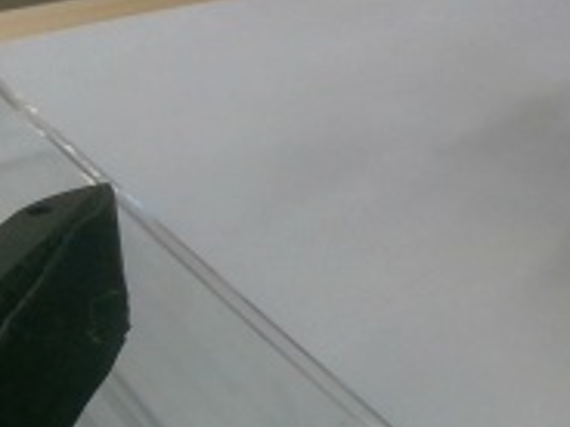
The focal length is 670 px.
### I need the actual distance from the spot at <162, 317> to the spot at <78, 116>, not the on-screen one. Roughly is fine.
21 cm

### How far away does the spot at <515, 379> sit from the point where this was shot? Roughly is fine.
23 cm

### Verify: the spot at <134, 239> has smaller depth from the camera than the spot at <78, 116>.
Yes

